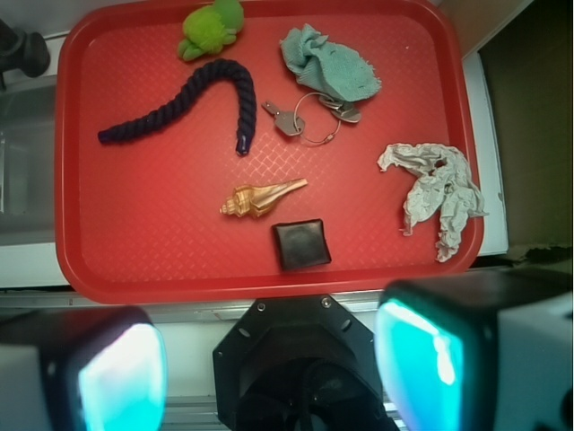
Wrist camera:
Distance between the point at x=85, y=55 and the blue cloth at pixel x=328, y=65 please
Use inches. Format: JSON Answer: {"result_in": 10.8}
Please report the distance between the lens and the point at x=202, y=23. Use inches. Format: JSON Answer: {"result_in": 11.5}
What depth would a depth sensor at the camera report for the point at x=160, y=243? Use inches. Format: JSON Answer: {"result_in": 11.9}
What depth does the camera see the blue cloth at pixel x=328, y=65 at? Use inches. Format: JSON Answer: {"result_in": 11.7}
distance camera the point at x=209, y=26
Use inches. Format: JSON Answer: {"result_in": 11.5}
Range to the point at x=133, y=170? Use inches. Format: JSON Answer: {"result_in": 12.1}
